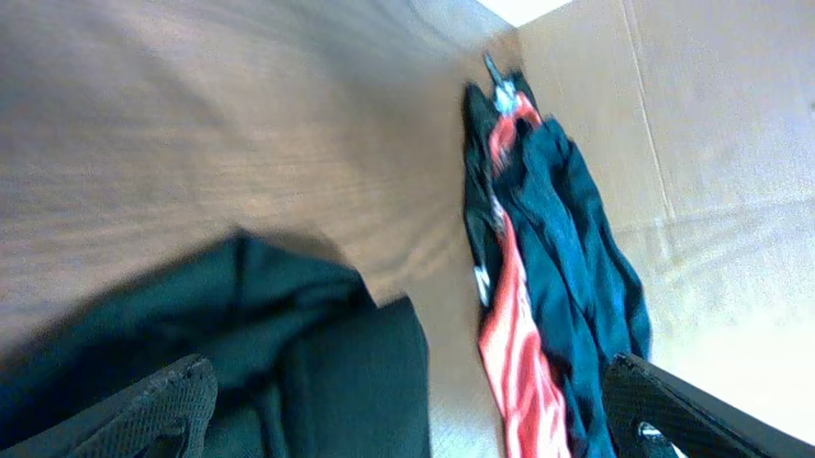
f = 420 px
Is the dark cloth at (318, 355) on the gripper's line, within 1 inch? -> no
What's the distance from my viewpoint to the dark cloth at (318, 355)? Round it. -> around 7 inches
